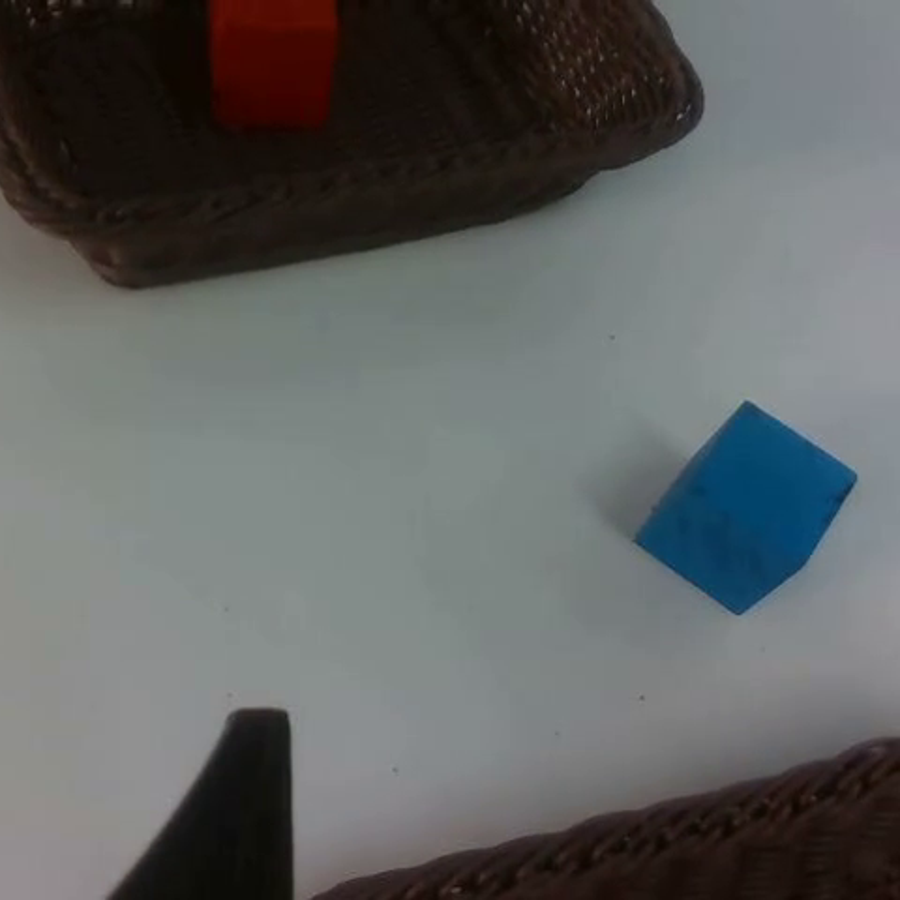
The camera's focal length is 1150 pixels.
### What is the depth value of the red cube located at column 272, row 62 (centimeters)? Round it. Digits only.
48

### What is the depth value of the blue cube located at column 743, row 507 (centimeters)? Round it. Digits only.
41

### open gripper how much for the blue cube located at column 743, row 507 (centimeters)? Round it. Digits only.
5

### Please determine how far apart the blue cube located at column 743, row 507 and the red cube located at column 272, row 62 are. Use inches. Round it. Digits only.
10

